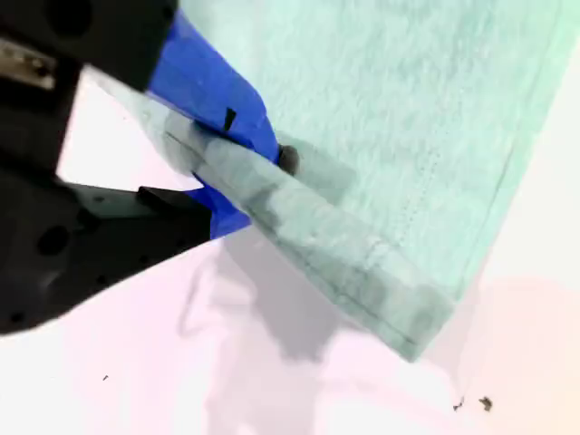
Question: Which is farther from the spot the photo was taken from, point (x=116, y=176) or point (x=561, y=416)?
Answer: point (x=116, y=176)

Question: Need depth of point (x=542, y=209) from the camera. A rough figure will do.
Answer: 8 centimetres

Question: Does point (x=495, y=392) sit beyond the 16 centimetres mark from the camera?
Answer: no

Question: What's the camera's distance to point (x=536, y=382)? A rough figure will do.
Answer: 8 centimetres

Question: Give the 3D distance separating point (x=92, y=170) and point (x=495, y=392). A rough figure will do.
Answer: 22 centimetres

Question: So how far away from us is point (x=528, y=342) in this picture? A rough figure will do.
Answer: 8 centimetres

